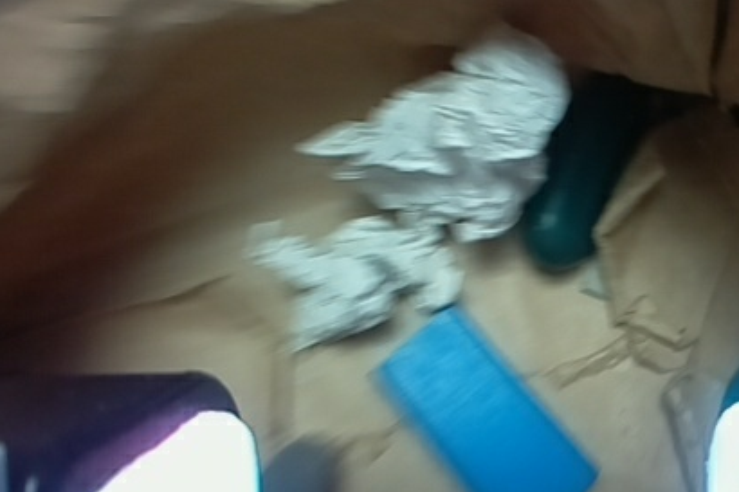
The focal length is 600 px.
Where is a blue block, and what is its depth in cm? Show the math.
Position in the image: (480, 419)
Edges: (447, 463), (531, 392)
Size in the image = √((531 − 447)² + (463 − 392)²) = 110 px
Physical size ≈ 3.0 cm
Depth = focal length × physical size / size in the image = 600 × 3.0 / 110 = 16.4 cm
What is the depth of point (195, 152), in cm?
17.1
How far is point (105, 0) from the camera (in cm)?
12.6
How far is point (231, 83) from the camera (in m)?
0.16
